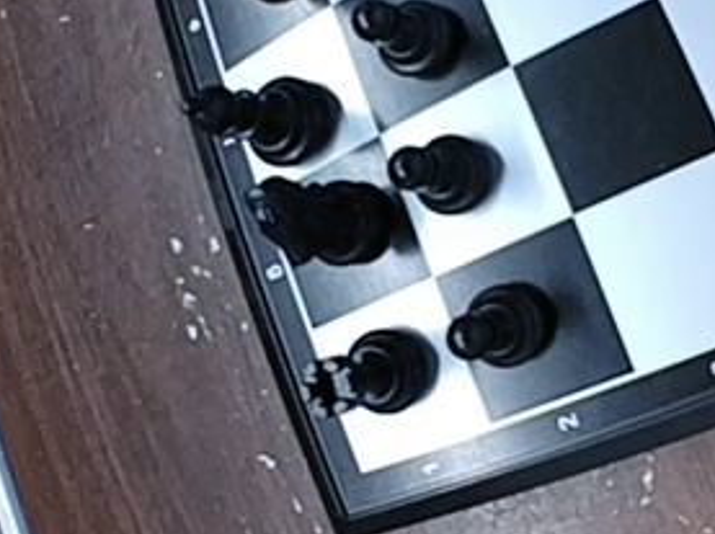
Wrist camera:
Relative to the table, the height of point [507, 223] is 1.7 cm.
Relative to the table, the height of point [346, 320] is 1.7 cm.
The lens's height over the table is 17.7 cm.
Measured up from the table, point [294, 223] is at 3.7 cm.
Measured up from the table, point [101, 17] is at 0.0 cm.
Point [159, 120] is 0.0 cm above the table.
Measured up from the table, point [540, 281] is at 1.7 cm.
